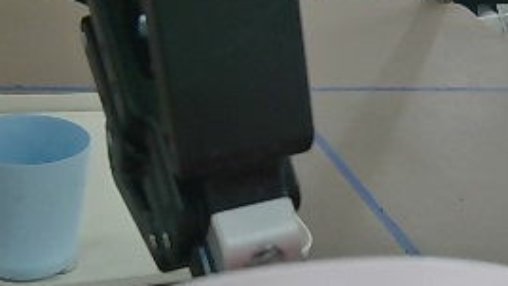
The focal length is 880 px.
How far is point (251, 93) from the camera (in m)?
0.189
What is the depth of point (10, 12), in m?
1.019
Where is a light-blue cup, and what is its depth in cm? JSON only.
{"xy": [16, 216], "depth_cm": 50.1}
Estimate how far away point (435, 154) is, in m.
0.807
